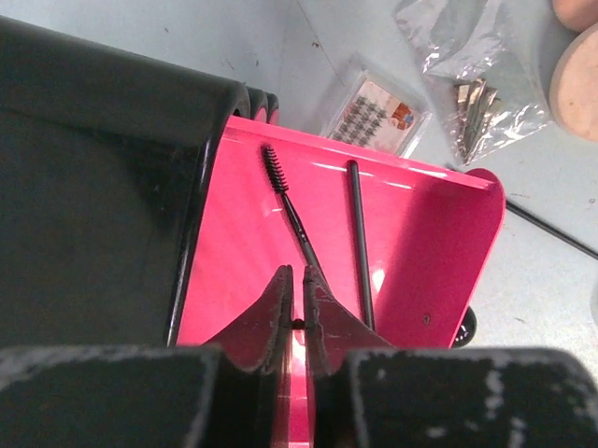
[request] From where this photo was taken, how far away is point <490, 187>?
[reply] 19.6 centimetres.
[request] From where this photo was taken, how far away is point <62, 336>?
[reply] 16.9 centimetres.
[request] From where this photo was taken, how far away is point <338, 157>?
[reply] 20.1 centimetres.
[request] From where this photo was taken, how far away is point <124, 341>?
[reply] 16.8 centimetres.
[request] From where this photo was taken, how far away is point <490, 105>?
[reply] 30.3 centimetres.
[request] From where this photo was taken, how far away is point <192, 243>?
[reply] 15.6 centimetres.
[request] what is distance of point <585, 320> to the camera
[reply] 34.6 centimetres.
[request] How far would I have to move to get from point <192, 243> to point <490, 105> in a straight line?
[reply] 25.7 centimetres.
